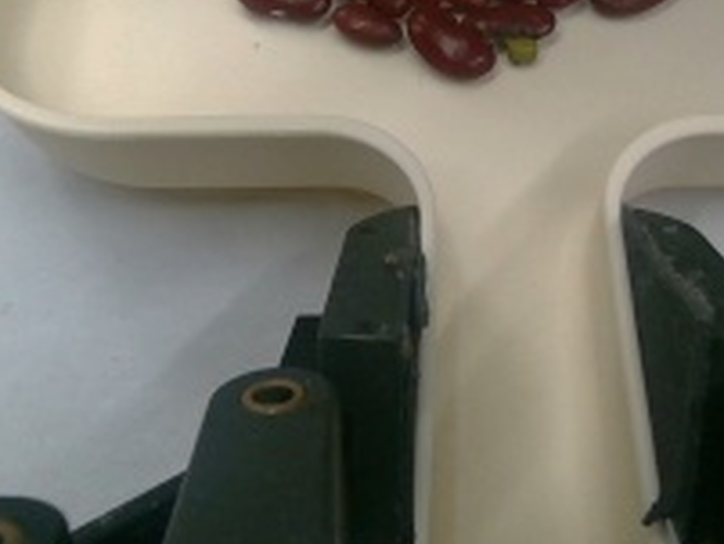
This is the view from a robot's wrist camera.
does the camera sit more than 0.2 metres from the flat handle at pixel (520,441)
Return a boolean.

False

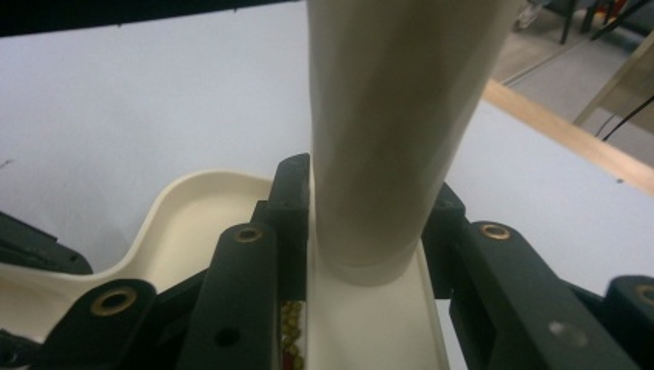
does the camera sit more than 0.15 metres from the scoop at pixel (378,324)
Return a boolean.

False

